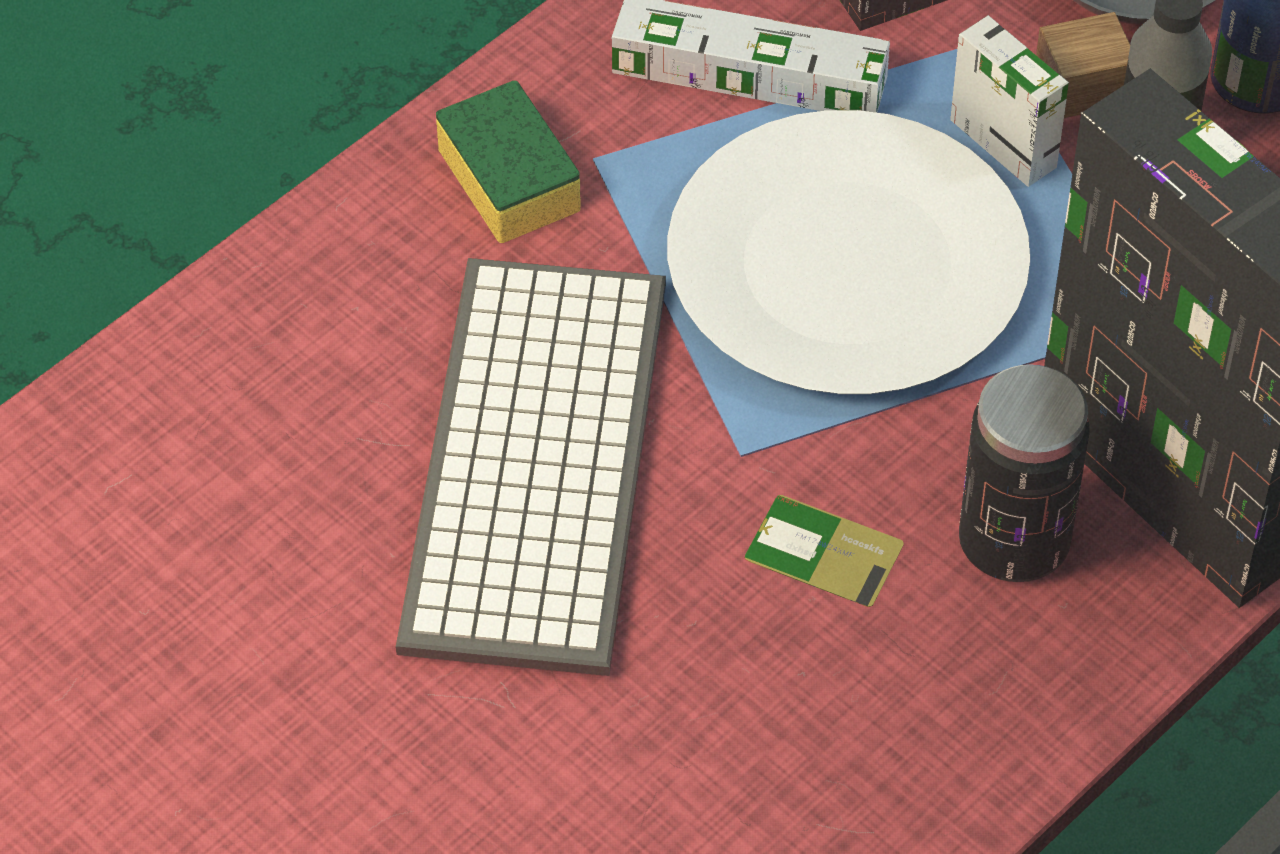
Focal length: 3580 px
From where this photo was taken, how far away is point (1047, 57) in cm? Reply in plain English.
The camera is 241 centimeters from point (1047, 57).
What's the camera's distance to the box at (749, 56) in cm? Reply in plain English.
The depth is 240 centimeters.
Looking at this photo, what's the depth of the sponge at (508, 161) in cm? Reply in plain English.
Depth: 235 centimeters.
How far is point (558, 312) from where the picture was taken in cm? Reply in plain English.
Close to 230 centimeters.
does point (465, 482) exceed 100 centimeters in distance from the camera
Reply YES or NO.
YES.
